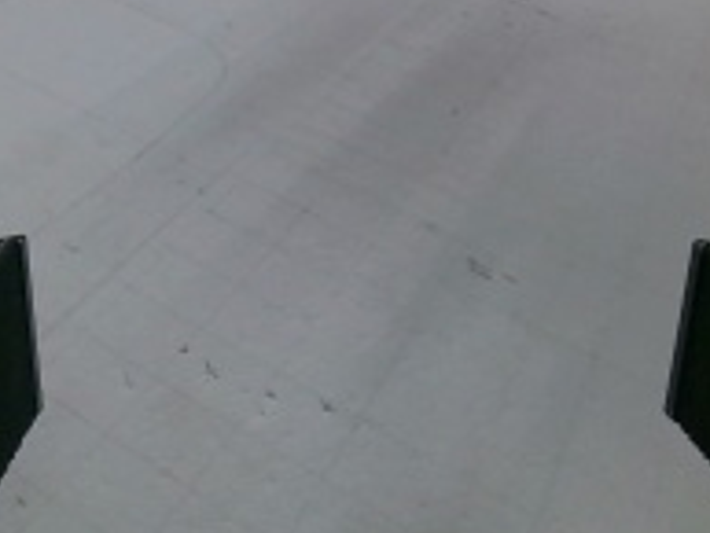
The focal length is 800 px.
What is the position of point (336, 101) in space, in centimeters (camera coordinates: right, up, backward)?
(-0.8, 6.2, -30.0)

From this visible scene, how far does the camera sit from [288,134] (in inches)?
10.99

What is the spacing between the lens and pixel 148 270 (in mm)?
221

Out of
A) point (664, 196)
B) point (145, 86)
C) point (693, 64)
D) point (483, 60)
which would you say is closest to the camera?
point (145, 86)

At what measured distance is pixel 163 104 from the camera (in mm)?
276

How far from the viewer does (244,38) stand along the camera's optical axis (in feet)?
1.039

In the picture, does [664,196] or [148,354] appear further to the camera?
[664,196]

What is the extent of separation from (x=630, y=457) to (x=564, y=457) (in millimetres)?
19

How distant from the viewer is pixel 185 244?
23.2 centimetres

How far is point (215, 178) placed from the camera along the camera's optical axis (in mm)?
254

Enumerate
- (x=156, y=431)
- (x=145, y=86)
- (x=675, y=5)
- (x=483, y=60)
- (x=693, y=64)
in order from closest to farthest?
(x=156, y=431) < (x=145, y=86) < (x=483, y=60) < (x=693, y=64) < (x=675, y=5)

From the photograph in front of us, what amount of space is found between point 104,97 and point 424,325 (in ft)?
0.451

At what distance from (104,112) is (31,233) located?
0.206ft

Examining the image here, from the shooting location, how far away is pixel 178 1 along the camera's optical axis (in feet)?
1.069

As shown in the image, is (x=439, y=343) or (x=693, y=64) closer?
(x=439, y=343)

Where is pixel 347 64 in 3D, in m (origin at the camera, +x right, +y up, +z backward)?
(-0.004, 0.081, -0.319)

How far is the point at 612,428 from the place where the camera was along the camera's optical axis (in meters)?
0.220

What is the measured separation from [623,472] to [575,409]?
0.064 feet

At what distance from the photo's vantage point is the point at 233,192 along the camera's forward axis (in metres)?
0.251

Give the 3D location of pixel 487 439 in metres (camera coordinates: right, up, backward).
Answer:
(0.033, -0.044, -0.208)

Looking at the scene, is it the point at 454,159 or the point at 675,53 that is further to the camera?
the point at 675,53

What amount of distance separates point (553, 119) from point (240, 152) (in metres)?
0.130

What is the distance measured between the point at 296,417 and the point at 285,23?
19.4cm
